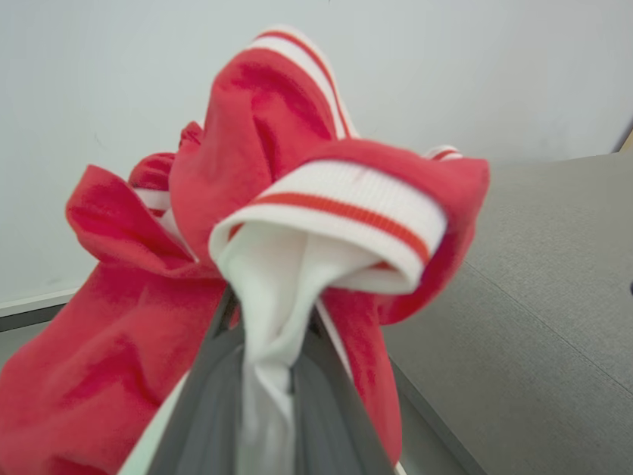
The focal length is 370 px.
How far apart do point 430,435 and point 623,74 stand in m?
1.356

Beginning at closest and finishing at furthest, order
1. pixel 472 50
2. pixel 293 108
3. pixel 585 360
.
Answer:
1. pixel 293 108
2. pixel 585 360
3. pixel 472 50

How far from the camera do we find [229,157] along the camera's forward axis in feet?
0.309

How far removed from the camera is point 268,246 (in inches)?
3.10

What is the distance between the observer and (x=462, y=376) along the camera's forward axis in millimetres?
544

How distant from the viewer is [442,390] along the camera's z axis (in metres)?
0.579

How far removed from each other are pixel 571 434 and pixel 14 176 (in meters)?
0.841

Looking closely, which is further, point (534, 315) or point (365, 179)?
point (534, 315)

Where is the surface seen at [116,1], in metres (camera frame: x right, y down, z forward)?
(-0.284, -0.340, 0.493)

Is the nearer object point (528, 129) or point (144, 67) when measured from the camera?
point (144, 67)

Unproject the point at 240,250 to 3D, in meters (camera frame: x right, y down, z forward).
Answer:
(-0.017, 0.003, 0.081)

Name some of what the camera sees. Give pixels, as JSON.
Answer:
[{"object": "clothing", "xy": [128, 356]}]

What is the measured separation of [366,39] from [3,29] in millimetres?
611

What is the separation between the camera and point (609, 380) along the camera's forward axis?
1.419 ft

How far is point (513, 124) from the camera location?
1164 mm

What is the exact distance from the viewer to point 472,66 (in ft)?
3.093

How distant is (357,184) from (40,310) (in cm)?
83.2

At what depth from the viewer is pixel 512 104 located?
110.4cm
